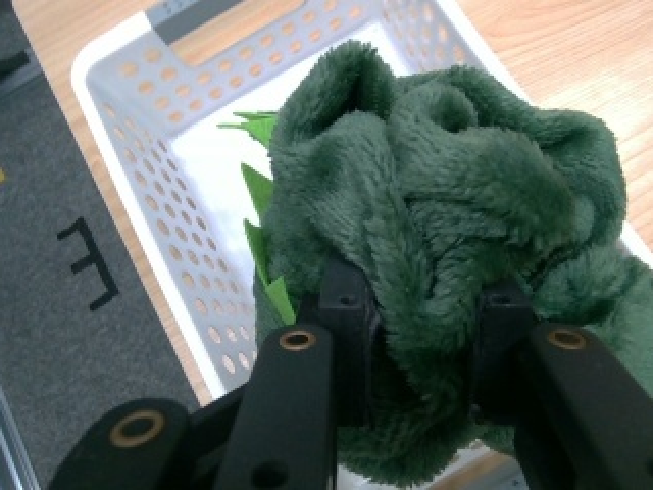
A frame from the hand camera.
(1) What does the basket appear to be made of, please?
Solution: White plastic.
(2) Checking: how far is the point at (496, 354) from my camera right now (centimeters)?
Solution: 7.6 centimetres
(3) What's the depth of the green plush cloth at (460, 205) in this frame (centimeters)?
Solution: 7.8 centimetres
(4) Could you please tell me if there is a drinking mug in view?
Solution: No, there is no drinking mug in view.
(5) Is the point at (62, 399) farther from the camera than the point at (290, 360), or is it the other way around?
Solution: the point at (62, 399)
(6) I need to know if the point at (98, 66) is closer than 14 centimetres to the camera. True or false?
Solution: false
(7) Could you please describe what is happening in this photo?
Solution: A black two-fingered gripper is holding a bunched-up, fuzzy dark green item with bright green pointed pieces along one edge. It is above a white basket with round holes, which sits on a light wood-grain surface. Dark gray flooring with a black letter-like mark is visible on the left.
